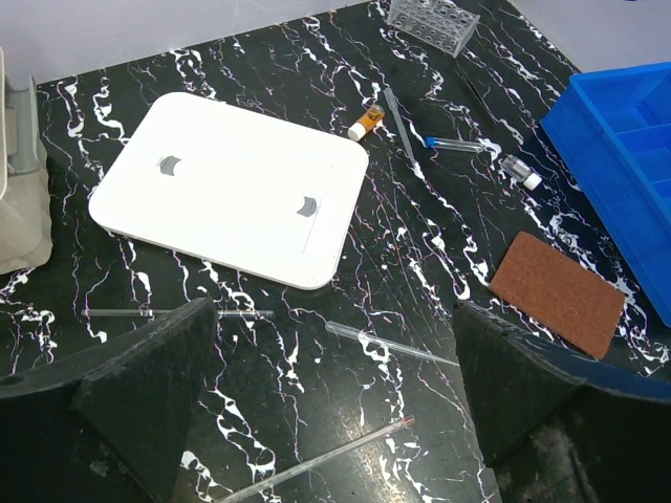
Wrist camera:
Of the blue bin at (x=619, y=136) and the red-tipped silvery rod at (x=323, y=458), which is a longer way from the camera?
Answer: The blue bin sits farther back.
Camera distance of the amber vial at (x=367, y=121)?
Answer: It's roughly 0.573 meters from the lens.
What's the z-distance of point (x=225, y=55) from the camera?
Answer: Maybe 0.615 meters.
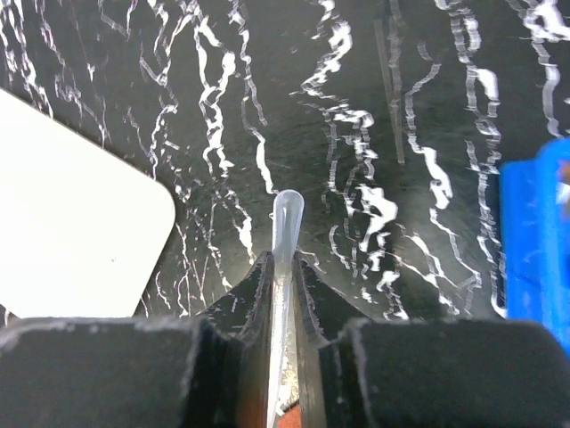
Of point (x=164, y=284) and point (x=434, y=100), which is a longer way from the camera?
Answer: Point (x=164, y=284) sits farther back.
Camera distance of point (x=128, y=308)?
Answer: It's roughly 0.361 meters from the lens.
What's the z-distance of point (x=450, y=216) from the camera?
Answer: Maybe 0.289 meters.
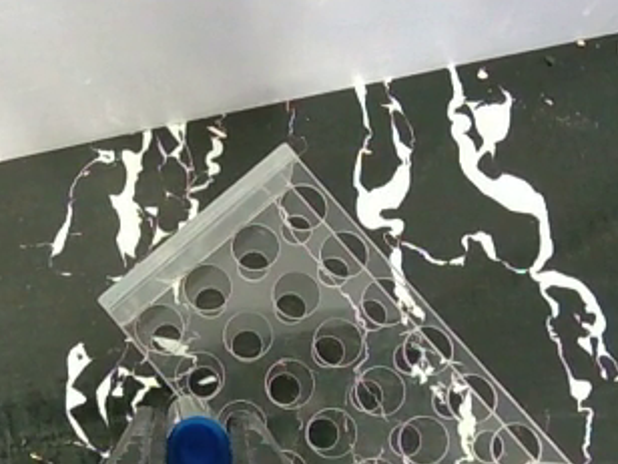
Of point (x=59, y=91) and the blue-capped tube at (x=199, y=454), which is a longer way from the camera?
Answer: Point (x=59, y=91) sits farther back.
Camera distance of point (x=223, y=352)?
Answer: It's roughly 0.260 meters from the lens.
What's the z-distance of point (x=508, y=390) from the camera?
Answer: Maybe 0.268 meters.
